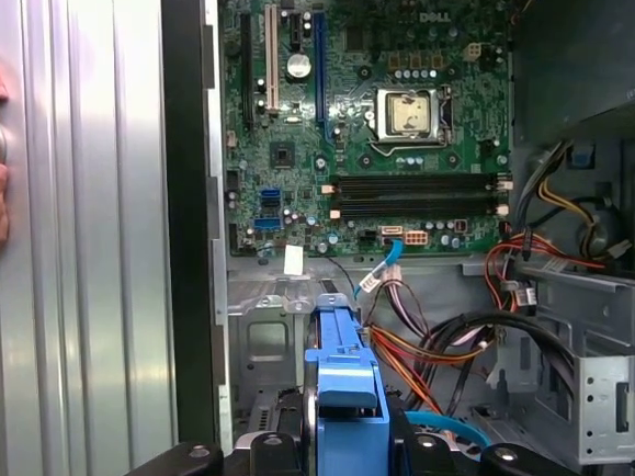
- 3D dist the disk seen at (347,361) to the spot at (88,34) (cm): 38.0
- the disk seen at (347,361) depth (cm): 14.6
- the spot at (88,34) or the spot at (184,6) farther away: spot at (88,34)
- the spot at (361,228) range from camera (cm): 37.2
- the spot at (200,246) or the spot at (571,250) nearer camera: spot at (200,246)
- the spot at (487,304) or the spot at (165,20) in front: spot at (165,20)
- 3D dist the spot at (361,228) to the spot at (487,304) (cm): 13.6
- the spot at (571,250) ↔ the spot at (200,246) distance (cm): 33.9
